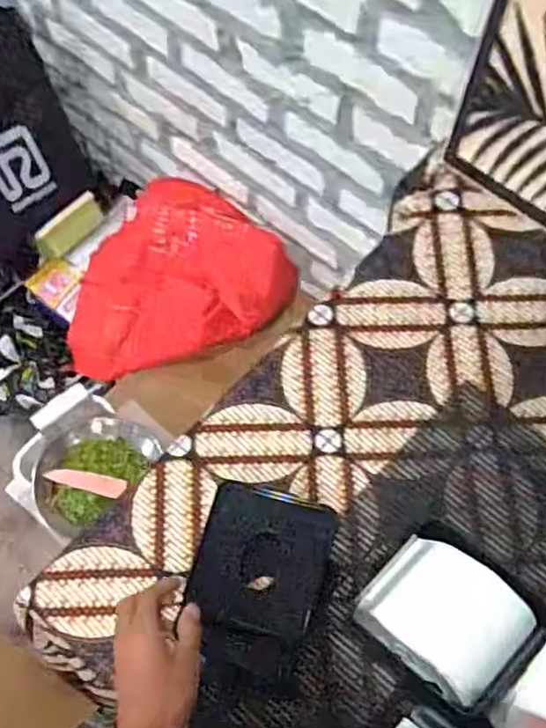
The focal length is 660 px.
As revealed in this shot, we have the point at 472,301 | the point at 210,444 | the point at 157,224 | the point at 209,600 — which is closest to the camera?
the point at 209,600

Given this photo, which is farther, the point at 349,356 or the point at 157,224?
the point at 157,224

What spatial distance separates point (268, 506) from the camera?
1.989 feet

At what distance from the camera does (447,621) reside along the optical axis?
50.8cm

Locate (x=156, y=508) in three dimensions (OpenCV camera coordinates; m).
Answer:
(-0.114, 0.142, 0.630)

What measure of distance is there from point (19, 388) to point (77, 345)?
15.9 cm

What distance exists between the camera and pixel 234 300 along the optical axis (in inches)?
49.37

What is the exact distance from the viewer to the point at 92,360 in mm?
1438

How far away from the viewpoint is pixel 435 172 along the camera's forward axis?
35.21 inches

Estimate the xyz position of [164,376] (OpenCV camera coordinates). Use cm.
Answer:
(-19.6, 3.5, 122.8)

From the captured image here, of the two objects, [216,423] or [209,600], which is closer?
[209,600]

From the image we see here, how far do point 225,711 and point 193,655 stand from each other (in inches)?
4.01

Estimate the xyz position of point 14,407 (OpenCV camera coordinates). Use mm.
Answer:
(-573, 107, 1489)

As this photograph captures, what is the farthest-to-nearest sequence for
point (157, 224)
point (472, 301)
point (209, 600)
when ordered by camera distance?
point (157, 224) → point (472, 301) → point (209, 600)

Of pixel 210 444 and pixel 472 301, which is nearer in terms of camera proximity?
pixel 210 444

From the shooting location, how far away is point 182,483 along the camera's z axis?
0.64 metres

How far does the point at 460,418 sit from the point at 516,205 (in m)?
0.28

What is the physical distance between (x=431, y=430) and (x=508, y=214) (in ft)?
1.00

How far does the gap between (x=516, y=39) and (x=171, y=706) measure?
69.6 centimetres

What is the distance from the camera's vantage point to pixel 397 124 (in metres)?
1.04

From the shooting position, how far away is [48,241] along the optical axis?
1541 millimetres

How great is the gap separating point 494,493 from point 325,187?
2.397ft

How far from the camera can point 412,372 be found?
72.0cm
